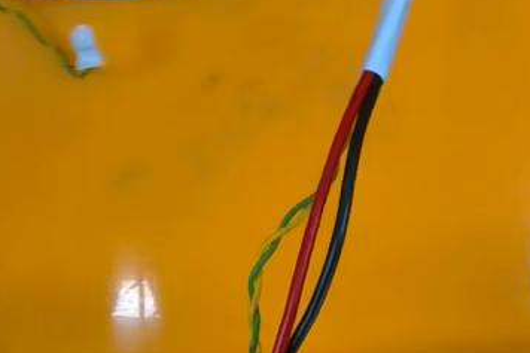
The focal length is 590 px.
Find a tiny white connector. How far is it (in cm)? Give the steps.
Pixel: (85, 46)
Edge pixels: (83, 26), (90, 70)
Size in pixels = sqrt((90 - 83)^2 + (70 - 26)^2) = 45 px
Real size: about 1.1 cm
Distance = focal length * real size / size in pixels = 590 * 1.1 / 45 = 14.4 cm
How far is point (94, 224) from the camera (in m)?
0.169
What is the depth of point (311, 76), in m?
0.147
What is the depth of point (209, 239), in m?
0.169
